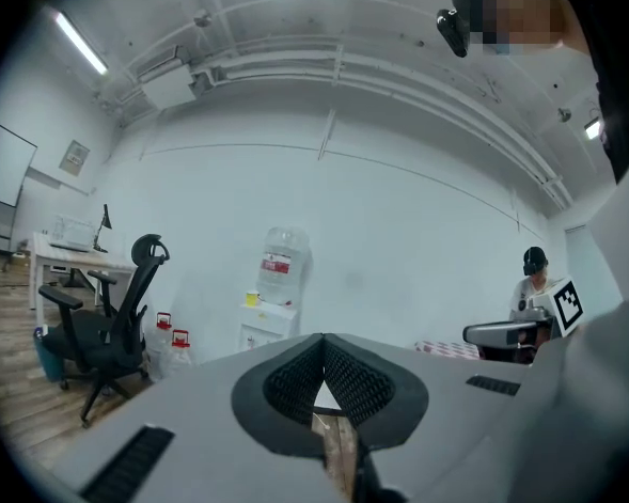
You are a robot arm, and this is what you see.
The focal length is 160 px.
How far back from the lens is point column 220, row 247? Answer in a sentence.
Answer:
That's 118.8 cm.
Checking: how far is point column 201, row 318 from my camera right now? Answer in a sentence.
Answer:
The depth is 109.8 cm.
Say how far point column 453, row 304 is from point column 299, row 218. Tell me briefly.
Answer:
144.5 cm
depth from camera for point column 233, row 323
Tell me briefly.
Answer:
108.8 cm or so.
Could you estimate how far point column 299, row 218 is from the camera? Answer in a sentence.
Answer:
The camera is 120.3 cm from point column 299, row 218.
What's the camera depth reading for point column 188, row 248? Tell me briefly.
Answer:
About 120.0 cm from the camera.
